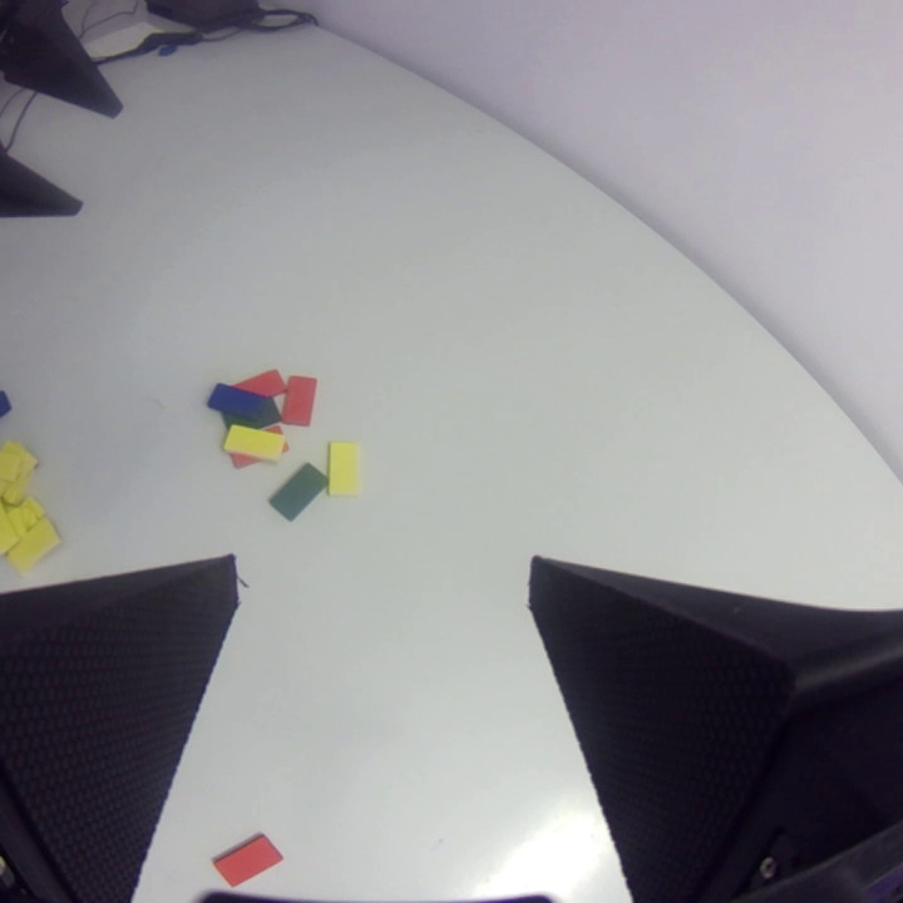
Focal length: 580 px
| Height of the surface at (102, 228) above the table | 0 mm |
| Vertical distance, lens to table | 388 mm |
